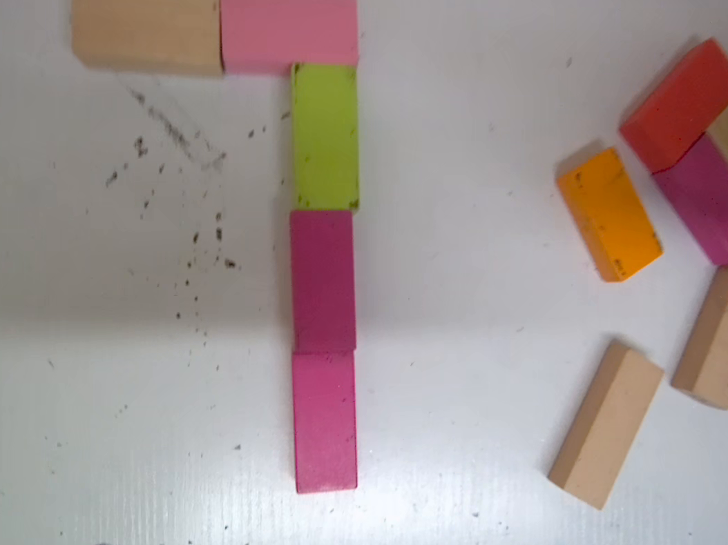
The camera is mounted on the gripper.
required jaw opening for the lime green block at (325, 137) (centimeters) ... 3
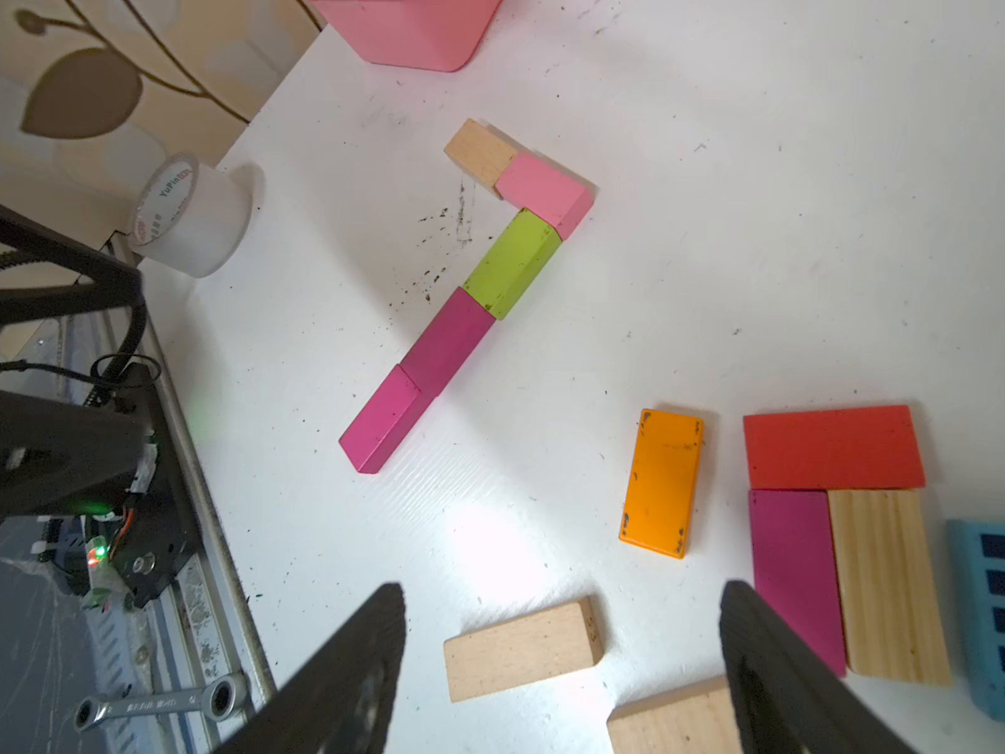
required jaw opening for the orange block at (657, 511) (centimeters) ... 3
